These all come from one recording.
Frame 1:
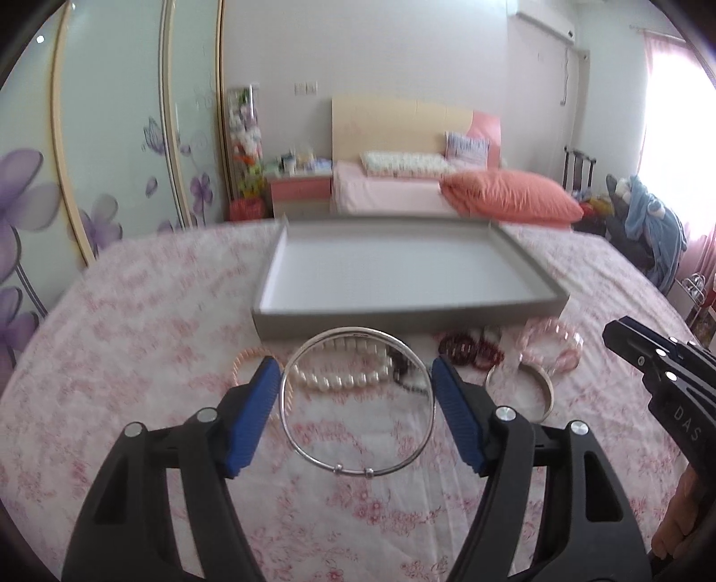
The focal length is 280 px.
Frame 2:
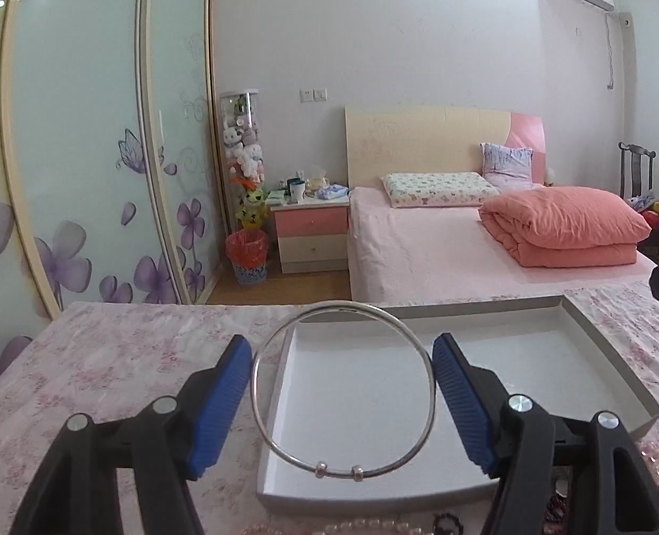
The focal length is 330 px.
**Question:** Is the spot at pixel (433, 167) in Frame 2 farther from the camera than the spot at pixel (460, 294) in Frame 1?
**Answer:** Yep.

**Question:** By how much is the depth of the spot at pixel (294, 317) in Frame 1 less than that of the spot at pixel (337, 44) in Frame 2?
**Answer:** 1.568 m.

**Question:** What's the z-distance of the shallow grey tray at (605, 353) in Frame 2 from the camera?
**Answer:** 0.238 m.

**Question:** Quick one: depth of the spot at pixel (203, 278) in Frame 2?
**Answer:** 1.856 m.

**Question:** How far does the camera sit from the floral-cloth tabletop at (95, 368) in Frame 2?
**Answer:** 0.302 m.

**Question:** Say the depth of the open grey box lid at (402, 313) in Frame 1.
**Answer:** 0.226 m.

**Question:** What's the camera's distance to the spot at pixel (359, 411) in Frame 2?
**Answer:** 0.258 m.

